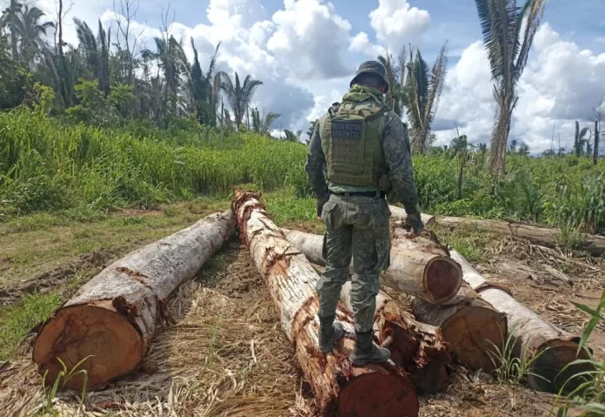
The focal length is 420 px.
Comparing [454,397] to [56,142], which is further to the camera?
[56,142]

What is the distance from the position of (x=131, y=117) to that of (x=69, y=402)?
19.9m

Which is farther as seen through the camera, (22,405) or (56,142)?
(56,142)

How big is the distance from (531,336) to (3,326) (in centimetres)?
421

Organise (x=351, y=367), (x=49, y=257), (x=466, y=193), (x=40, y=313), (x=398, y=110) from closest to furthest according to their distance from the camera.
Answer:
(x=351, y=367)
(x=40, y=313)
(x=49, y=257)
(x=466, y=193)
(x=398, y=110)

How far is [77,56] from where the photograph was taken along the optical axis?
27.3 metres

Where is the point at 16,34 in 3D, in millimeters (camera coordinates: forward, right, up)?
(33562, -23047, 14032)

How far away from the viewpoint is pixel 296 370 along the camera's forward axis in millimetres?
3061

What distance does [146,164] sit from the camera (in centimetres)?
1058

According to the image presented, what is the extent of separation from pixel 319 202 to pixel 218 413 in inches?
60.5

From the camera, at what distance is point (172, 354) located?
3.18 m

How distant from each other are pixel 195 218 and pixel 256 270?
3.38 metres

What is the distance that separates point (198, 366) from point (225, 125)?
77.2 ft

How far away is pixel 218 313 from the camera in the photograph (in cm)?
399

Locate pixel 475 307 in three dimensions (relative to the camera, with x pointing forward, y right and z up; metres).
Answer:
(3.14, 1.30, -0.75)

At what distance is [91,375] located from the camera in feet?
9.17

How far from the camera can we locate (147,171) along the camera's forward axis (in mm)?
10594

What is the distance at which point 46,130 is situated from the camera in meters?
9.73

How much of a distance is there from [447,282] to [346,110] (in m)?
1.60

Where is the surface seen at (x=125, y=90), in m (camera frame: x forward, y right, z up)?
(18.61, -7.92, 5.29)

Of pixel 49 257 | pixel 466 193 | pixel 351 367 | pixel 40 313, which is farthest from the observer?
pixel 466 193

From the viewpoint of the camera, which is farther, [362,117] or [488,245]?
[488,245]

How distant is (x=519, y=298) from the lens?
457 centimetres
